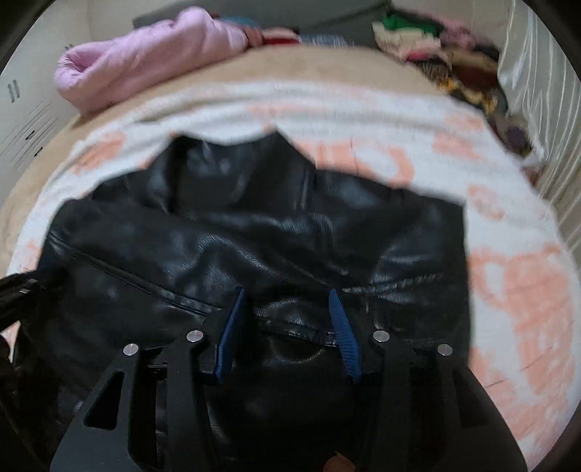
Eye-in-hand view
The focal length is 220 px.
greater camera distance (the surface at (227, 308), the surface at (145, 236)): surface at (145, 236)
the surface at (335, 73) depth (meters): 0.51
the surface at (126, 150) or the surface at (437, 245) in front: surface at (437, 245)
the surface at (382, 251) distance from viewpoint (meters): 0.13
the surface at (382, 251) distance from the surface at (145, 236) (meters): 0.16
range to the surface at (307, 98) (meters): 0.33
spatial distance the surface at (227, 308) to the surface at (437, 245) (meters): 0.14
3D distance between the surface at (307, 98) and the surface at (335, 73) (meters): 0.31
